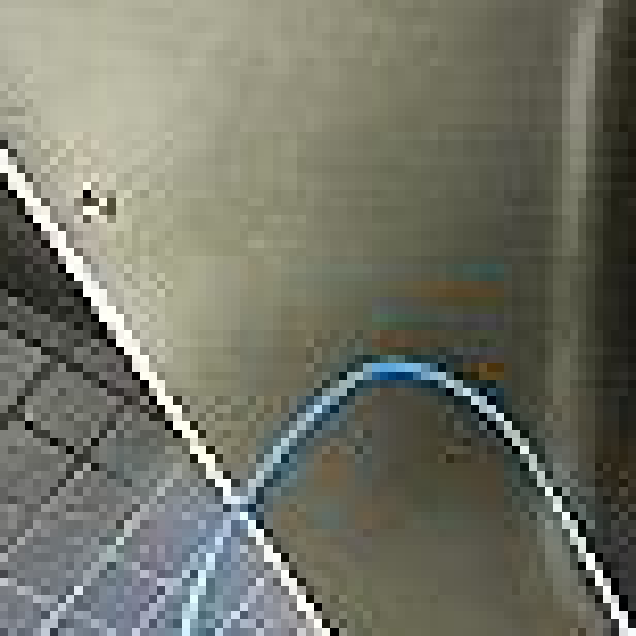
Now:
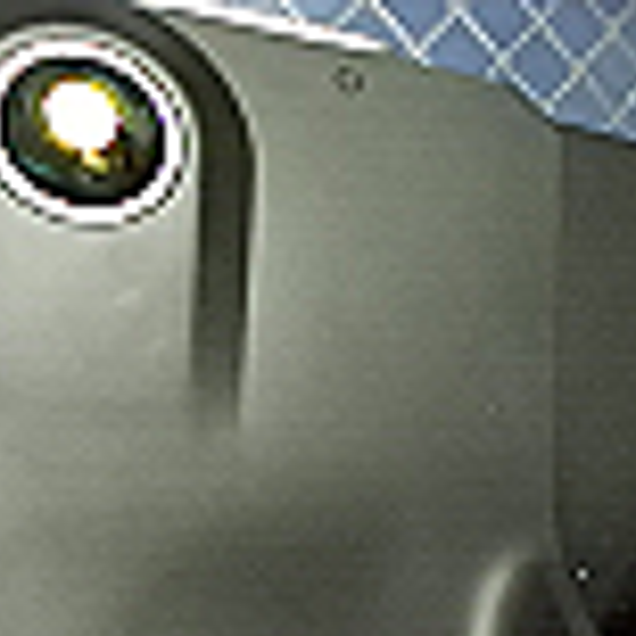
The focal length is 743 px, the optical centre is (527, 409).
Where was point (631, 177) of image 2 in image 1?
out of view
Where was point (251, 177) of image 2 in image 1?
out of view
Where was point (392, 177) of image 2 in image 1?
out of view
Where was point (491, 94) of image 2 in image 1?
out of view
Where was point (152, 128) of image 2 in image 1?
out of view
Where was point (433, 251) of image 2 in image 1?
out of view
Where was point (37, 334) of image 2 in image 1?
out of view
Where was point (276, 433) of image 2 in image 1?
out of view
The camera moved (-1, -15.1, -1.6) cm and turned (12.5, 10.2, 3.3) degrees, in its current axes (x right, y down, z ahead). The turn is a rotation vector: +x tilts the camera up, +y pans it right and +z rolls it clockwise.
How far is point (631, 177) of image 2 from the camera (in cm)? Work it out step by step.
Match in image 1: out of view, so can't triangulate
Estimated depth: about 39.7 cm
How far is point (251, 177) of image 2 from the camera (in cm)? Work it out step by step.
Match in image 1: out of view, so can't triangulate
Estimated depth: about 26.1 cm
